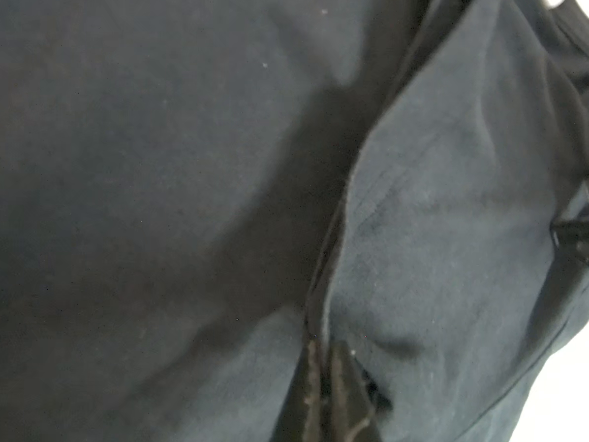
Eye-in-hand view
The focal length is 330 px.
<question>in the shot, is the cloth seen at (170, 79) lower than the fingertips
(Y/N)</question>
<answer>N</answer>
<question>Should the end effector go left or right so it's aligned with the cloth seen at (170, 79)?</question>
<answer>left</answer>
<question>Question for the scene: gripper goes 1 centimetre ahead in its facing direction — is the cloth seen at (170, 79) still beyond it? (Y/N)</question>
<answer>Y</answer>
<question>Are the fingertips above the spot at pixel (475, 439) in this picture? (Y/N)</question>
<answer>Y</answer>
